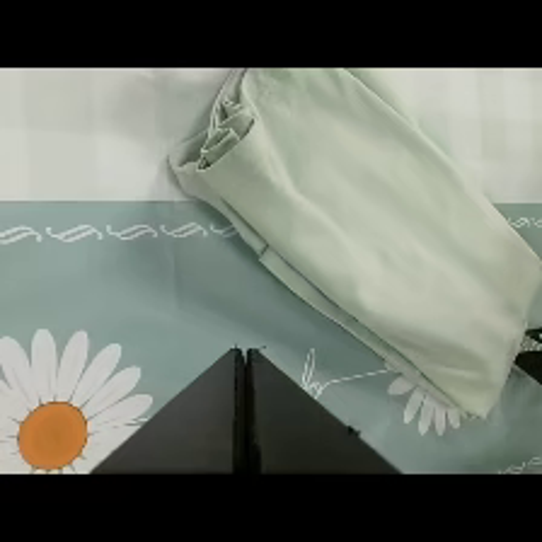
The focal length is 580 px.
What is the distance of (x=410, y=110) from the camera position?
46.5cm

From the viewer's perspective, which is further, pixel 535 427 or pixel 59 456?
pixel 535 427

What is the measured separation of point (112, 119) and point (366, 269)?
21.1 centimetres

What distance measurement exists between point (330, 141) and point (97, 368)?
0.747ft

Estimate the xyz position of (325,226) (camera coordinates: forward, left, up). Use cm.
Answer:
(41.8, -5.2, 3.9)

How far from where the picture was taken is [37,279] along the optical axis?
31.7cm

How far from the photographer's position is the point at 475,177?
503 mm

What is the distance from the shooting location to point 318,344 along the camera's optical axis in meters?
0.414

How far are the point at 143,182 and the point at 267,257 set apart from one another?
97 mm

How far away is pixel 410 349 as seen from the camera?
1.492ft

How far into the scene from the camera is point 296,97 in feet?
1.336

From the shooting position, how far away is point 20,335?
311 millimetres

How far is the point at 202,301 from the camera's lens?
36.8 centimetres

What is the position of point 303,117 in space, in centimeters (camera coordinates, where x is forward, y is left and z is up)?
(41.0, -3.6, 11.5)

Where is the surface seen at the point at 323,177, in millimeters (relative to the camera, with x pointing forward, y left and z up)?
(418, -51, 74)

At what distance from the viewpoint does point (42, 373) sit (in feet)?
1.038

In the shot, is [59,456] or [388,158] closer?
[59,456]

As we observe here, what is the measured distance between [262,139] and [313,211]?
0.063 meters

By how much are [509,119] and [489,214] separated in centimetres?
9.4

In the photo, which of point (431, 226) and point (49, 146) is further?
point (431, 226)

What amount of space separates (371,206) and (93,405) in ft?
0.810
